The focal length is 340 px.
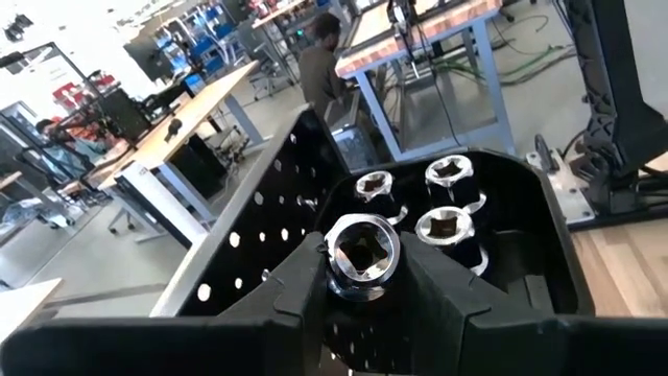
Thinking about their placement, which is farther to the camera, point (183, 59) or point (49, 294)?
point (183, 59)

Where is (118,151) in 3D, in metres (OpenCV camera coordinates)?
(-1.929, -0.347, 2.969)

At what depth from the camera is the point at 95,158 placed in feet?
10.064

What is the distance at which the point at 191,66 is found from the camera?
157.54 inches

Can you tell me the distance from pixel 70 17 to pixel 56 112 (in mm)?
1007

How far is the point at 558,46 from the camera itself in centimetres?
241.7

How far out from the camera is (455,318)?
64 mm

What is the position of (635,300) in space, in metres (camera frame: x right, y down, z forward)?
(0.373, 0.136, 0.417)

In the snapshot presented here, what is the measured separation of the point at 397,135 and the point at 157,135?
6.904 ft

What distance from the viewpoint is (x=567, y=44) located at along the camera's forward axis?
2.388 metres

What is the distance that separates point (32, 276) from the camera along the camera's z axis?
12.015 feet

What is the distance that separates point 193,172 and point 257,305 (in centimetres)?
347.8

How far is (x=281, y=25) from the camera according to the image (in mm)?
4547

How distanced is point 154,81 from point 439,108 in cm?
304.7

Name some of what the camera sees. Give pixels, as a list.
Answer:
- black bin (522, 224)
- silver socket (362, 251)

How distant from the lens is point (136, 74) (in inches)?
143.06

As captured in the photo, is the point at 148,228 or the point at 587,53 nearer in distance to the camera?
the point at 587,53

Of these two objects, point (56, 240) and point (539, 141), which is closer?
point (539, 141)
